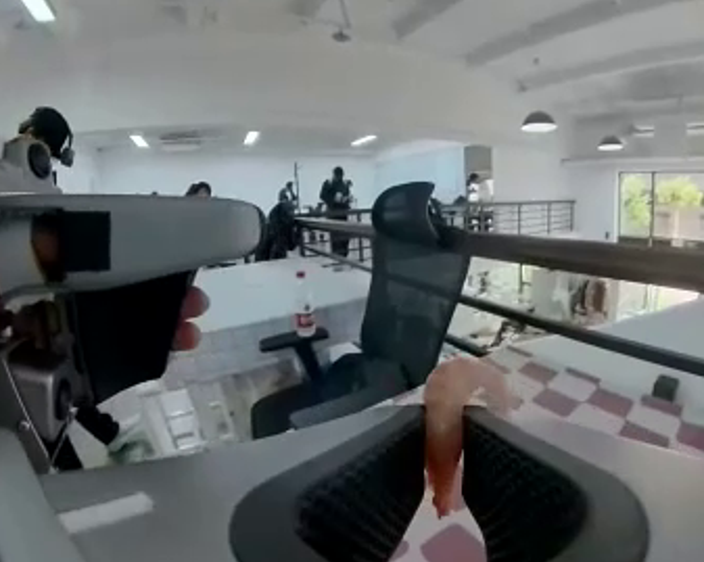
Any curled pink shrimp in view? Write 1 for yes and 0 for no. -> 1
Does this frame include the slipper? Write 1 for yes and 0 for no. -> 0
